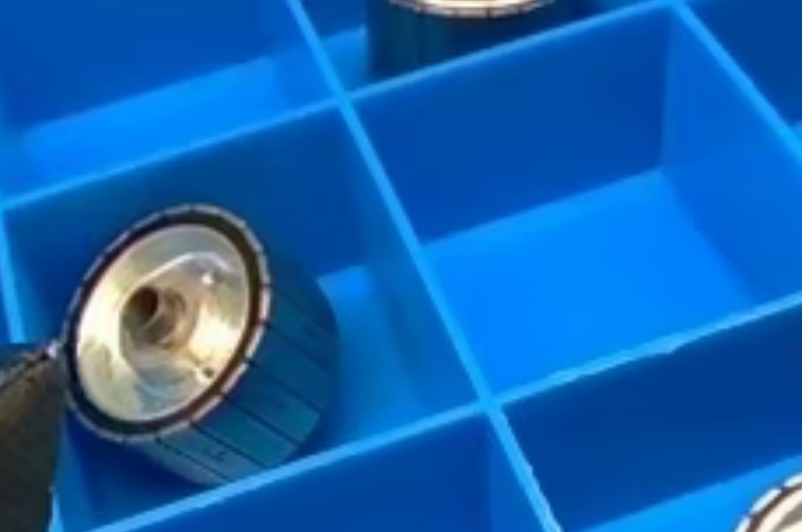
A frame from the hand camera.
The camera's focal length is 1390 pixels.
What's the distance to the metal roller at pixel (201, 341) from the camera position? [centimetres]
19.1
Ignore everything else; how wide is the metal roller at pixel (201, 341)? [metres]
0.039
